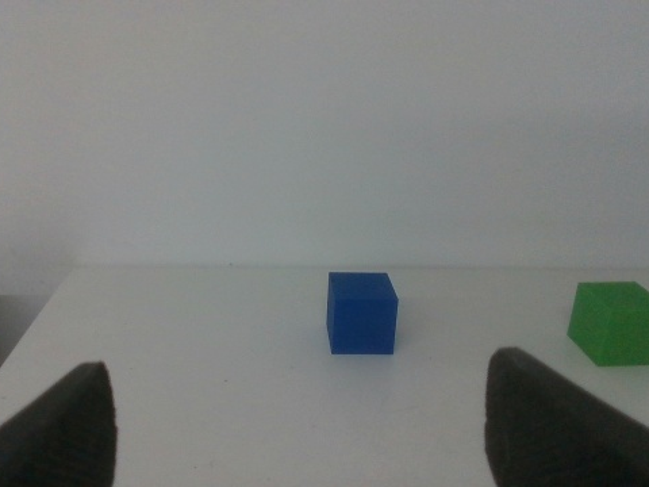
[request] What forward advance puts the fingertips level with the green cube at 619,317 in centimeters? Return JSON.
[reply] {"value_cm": 31.0}
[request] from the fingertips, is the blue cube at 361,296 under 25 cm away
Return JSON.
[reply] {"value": false}
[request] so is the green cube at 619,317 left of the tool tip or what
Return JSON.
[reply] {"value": false}
